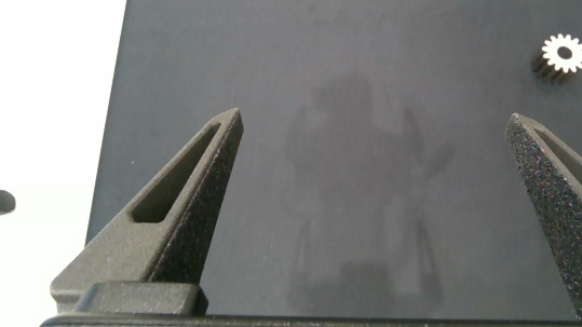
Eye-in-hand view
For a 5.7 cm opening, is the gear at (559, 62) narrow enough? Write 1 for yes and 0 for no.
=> 1
